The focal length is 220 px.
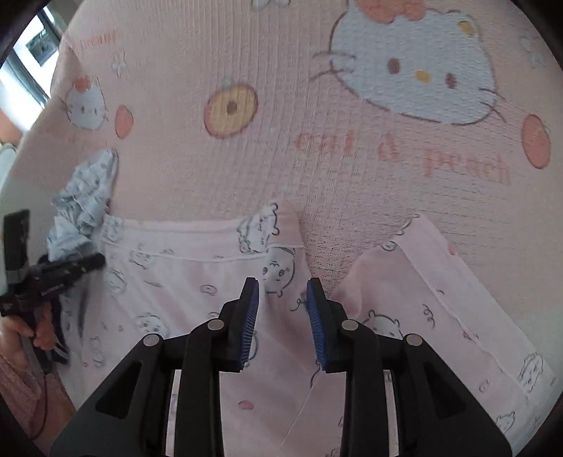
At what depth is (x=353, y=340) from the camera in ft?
0.218

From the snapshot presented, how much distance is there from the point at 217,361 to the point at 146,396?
0.029 metres

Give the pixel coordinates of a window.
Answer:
[25, 63]

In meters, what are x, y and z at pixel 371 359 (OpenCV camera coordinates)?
(0.029, 0.040, 0.056)

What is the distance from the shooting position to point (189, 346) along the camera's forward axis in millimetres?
63

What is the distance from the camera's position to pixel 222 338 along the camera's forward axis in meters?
0.072

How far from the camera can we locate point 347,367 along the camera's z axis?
6.2 cm

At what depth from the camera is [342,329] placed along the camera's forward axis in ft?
0.239

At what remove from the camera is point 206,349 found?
0.063 m

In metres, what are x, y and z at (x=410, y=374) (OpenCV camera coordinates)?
(0.041, 0.044, 0.048)

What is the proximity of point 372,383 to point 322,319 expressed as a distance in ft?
0.123

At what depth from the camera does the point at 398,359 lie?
60 mm

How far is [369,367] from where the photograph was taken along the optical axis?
53mm
